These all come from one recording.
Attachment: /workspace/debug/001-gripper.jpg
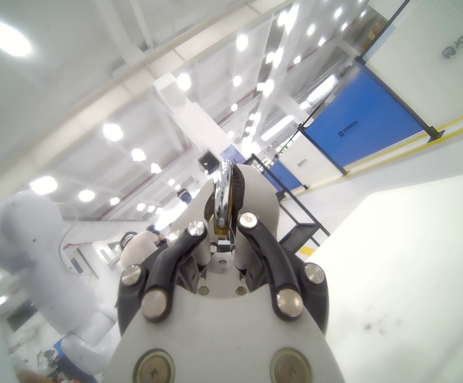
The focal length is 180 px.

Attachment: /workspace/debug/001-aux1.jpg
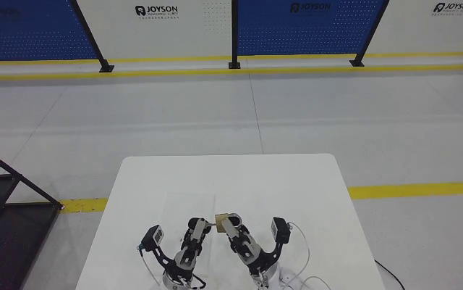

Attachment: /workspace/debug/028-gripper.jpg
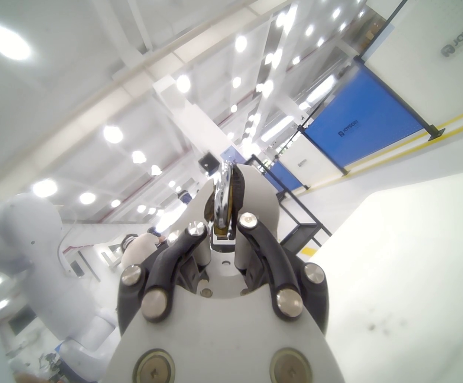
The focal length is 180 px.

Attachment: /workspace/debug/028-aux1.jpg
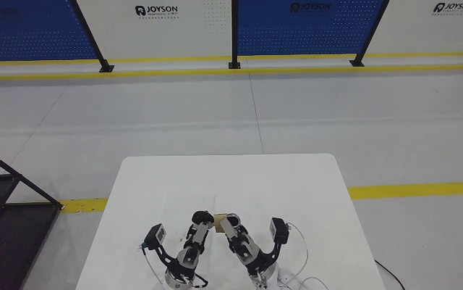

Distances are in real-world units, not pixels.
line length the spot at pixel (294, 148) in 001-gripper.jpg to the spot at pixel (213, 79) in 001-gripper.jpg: 2.61m
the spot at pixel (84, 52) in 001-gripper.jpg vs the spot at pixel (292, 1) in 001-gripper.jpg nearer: the spot at pixel (84, 52) in 001-gripper.jpg
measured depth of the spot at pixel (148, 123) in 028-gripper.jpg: 3.96m
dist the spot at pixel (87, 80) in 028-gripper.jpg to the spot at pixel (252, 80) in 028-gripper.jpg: 4.06m
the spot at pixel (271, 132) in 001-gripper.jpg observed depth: 6.09m
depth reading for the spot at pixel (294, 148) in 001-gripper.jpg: 3.49m
